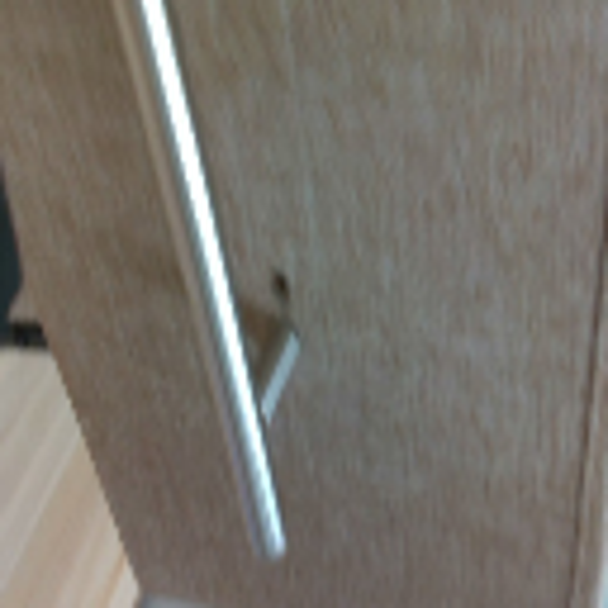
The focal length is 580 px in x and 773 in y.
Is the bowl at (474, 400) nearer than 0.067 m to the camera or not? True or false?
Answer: Not in view.
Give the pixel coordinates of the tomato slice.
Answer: Tomato slice not found.
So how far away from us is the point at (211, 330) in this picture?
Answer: 0.148 m.
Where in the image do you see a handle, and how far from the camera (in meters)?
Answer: (211, 273), 0.144 m
